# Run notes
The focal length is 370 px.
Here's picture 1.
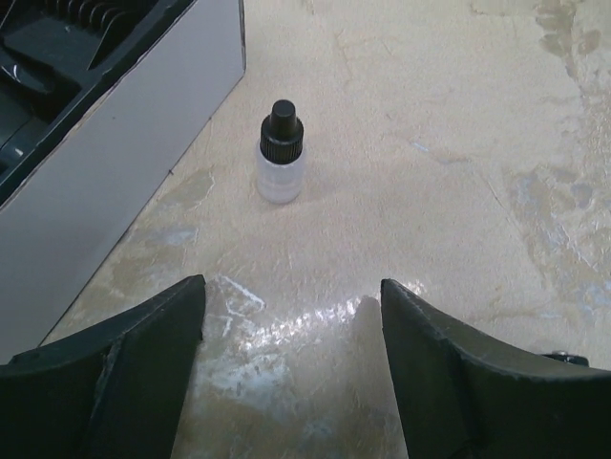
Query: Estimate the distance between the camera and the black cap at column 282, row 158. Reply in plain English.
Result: 140 mm from the camera.
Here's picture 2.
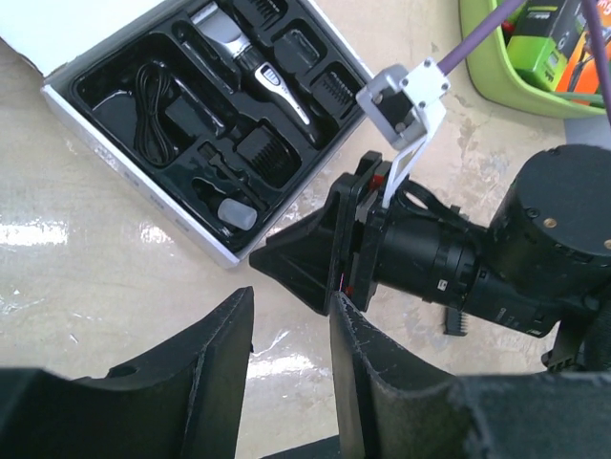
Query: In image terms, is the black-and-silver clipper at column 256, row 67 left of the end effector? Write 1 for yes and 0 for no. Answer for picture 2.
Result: 1
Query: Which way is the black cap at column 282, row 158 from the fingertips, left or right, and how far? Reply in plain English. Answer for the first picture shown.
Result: About 3 mm to the left.
